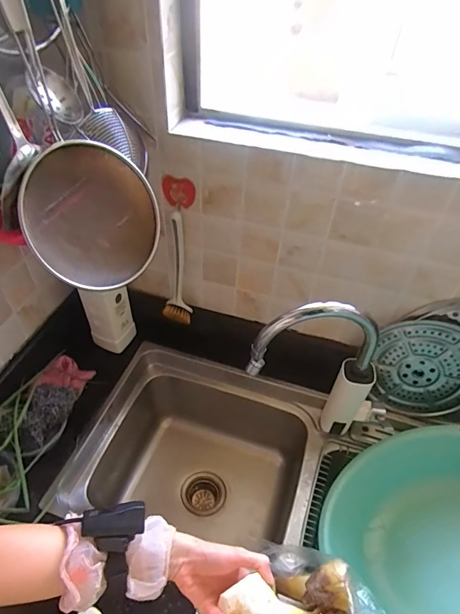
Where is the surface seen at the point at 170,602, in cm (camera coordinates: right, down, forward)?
(-9.2, 45.8, 54.4)

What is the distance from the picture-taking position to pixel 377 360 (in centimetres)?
78.4

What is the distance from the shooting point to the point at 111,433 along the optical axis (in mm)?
791

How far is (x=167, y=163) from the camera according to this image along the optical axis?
695 millimetres

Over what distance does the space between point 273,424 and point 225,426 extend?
133mm

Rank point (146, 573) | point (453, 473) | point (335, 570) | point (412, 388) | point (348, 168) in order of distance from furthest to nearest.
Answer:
point (412, 388)
point (453, 473)
point (348, 168)
point (335, 570)
point (146, 573)

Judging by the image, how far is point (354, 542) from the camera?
675 millimetres

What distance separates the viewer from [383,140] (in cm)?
65.9

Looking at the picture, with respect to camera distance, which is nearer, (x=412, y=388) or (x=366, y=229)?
(x=366, y=229)

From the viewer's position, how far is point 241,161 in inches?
25.66

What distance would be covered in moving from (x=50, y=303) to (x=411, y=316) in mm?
717

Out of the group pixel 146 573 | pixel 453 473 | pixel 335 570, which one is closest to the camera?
pixel 146 573

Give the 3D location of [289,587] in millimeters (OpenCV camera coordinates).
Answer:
(93, 436, 557)

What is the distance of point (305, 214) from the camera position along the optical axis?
2.246 ft

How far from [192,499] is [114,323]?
489 millimetres

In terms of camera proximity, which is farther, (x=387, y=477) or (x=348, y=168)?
(x=387, y=477)

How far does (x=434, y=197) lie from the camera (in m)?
0.609

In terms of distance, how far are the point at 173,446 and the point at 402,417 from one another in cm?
54.8

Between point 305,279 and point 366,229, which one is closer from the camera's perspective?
point 366,229

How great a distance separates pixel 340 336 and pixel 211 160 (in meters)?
0.416

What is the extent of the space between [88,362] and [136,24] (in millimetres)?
701

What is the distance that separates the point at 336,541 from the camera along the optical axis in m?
0.674

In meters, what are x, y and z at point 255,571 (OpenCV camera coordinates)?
(0.031, 0.322, 0.438)
